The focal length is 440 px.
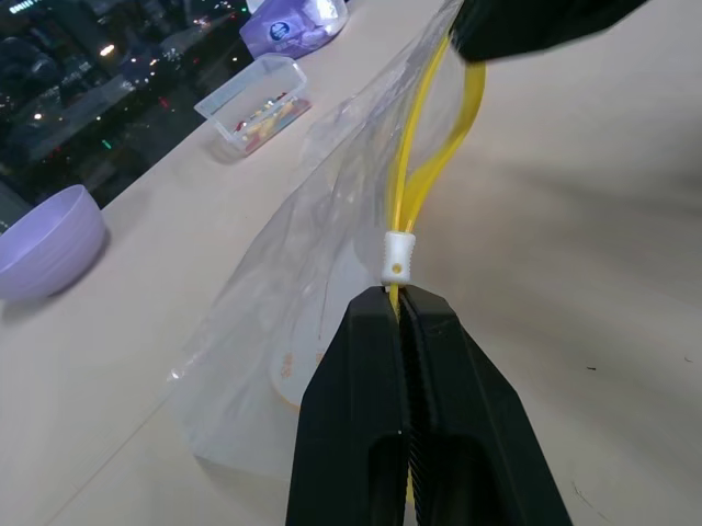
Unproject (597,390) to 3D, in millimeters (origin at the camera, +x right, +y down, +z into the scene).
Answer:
(77, 39, 134)

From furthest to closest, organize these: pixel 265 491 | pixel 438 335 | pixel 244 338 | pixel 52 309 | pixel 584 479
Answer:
pixel 52 309 > pixel 244 338 > pixel 265 491 > pixel 584 479 > pixel 438 335

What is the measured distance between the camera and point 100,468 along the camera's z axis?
21.1 cm

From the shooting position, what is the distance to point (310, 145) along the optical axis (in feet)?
1.12

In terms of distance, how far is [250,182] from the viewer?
0.37m

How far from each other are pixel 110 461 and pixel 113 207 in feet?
1.26

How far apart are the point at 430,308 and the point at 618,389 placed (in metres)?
0.09

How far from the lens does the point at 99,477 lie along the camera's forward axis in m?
0.21

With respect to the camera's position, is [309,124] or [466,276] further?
[309,124]

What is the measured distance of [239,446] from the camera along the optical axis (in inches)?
7.02

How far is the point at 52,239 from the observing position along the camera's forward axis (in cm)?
36.4

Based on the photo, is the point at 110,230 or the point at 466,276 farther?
the point at 110,230

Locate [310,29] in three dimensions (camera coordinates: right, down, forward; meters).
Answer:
(-0.050, -0.295, 0.537)

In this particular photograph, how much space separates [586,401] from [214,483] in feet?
0.46

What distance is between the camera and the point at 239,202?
35.5 cm

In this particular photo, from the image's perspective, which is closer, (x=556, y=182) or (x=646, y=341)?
(x=646, y=341)

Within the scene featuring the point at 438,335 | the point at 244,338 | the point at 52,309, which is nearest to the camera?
the point at 438,335

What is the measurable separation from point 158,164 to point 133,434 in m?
0.41

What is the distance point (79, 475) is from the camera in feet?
0.71

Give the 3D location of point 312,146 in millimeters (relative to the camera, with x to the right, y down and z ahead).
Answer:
(-31, -93, 338)

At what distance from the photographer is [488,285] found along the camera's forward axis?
0.18m

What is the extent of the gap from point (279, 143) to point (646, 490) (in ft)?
1.21

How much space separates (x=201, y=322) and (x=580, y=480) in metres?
0.20
